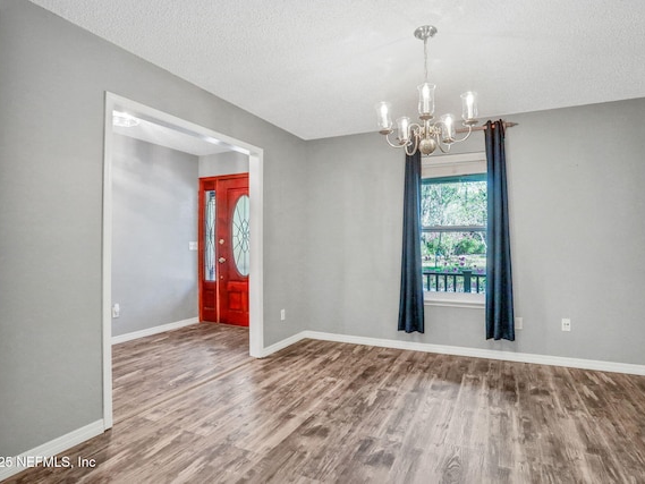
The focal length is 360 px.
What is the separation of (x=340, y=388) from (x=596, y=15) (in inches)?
126

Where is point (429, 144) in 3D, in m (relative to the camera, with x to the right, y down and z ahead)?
(0.74, -0.68, 2.47)

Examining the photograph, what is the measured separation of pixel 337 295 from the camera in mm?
4680

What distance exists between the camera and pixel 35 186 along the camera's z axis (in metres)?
2.12

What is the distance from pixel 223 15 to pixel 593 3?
7.10 feet

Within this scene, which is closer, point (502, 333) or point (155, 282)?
point (502, 333)

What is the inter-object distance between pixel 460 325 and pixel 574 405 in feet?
4.53

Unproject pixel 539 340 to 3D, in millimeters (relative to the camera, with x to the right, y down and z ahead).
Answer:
(2255, 1026, 3662)

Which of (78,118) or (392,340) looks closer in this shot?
(78,118)

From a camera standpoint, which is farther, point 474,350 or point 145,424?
point 474,350

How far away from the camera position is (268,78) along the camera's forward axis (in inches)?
119

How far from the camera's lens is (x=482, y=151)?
3.91 metres

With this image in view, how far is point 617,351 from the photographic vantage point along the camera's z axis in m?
3.39

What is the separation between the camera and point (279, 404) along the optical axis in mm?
2832

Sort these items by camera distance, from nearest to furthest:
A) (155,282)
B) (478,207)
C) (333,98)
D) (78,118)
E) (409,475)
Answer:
(409,475)
(78,118)
(333,98)
(478,207)
(155,282)

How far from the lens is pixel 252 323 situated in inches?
158

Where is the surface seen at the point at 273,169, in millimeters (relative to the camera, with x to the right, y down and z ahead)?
(-568, -854, 4243)

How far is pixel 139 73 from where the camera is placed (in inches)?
106

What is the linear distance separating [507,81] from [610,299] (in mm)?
2337

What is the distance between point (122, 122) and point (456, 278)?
4227 mm

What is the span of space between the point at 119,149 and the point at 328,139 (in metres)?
2.68

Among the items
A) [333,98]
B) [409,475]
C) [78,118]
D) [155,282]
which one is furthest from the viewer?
[155,282]

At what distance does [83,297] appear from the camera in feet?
7.71
